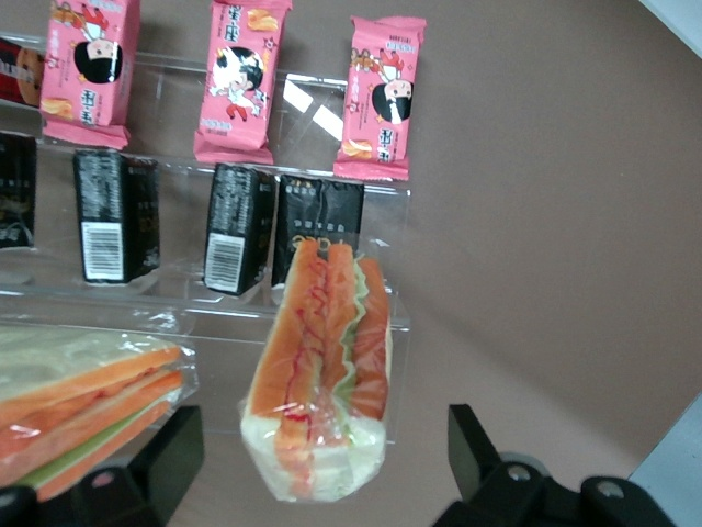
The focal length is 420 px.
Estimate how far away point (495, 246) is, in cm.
39.6
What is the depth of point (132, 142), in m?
0.36
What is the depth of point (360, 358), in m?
0.16
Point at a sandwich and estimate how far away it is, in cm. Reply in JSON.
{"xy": [325, 369], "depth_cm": 15.5}
